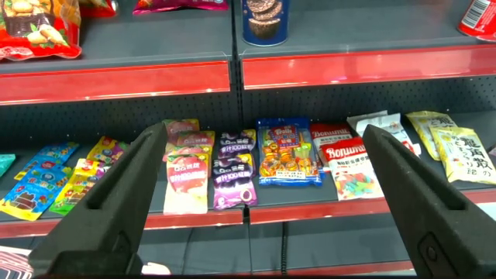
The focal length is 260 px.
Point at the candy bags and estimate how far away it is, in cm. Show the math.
Position in the image: (232, 167)
Edges: (213, 184), (250, 179)
Size in pixels = √((250 - 213)² + (184 - 179)²) = 37 px
Real size ≈ 10.1 cm
Depth = focal length × real size / size in pixels = 260 × 10.1 / 37 = 71.0 cm
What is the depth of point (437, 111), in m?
0.878
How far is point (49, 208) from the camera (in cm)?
72.7
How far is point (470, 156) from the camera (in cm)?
72.6
